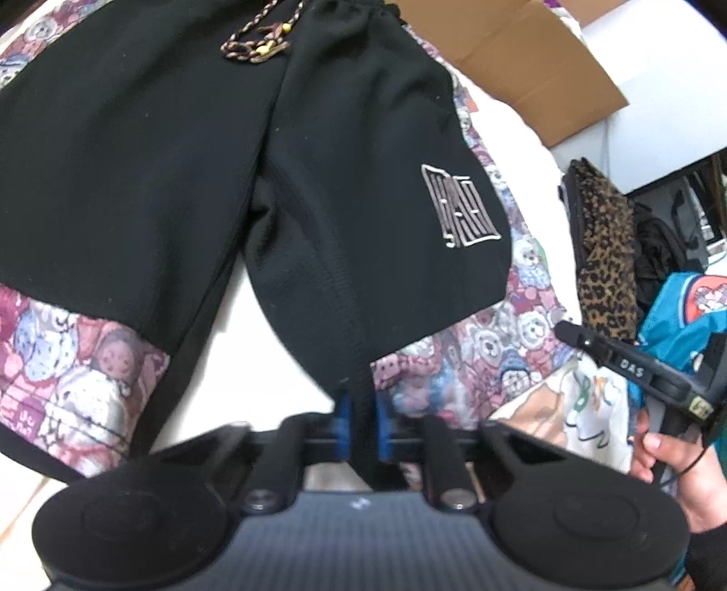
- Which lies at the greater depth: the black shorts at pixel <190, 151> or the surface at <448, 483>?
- The black shorts at pixel <190, 151>, it's more distant.
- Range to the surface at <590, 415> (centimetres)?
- Close to 36 centimetres.
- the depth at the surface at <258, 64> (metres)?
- About 0.20 metres.
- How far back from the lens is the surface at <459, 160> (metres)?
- That's 0.31 metres.
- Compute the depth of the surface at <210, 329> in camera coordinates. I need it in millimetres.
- 155 millimetres or so.
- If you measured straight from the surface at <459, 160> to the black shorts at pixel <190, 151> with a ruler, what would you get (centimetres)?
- Somewhere around 26 centimetres.
